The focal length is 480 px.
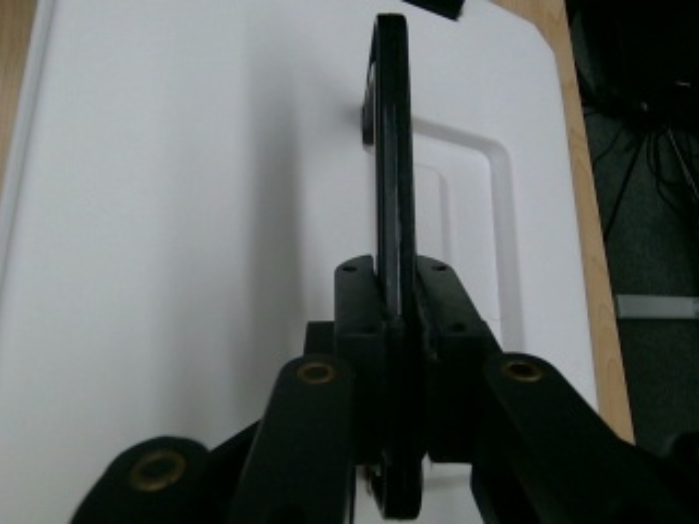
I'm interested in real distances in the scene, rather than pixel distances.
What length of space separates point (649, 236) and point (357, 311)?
168.5 centimetres

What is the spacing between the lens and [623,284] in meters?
1.389

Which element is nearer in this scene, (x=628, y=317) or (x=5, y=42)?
(x=5, y=42)

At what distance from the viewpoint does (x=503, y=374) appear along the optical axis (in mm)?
71

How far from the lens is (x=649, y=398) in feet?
4.425

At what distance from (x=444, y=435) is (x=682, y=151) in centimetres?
194.9

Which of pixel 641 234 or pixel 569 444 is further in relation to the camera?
pixel 641 234

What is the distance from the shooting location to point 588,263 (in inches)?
16.84

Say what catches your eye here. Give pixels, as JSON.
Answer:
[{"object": "lid", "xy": [217, 219]}]

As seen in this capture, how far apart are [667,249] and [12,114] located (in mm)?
1733

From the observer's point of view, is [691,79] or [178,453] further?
[691,79]

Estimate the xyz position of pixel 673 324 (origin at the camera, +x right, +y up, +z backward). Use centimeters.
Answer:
(99.7, -19.2, -144.6)

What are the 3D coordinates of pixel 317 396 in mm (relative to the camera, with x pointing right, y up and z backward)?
(-4, -19, -66)

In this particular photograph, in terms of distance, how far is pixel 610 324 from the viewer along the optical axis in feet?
1.402

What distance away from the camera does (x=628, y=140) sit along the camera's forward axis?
4.931ft

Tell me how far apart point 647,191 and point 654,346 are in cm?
49.4

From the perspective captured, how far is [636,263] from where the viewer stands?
1.431 metres

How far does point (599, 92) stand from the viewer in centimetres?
143.4
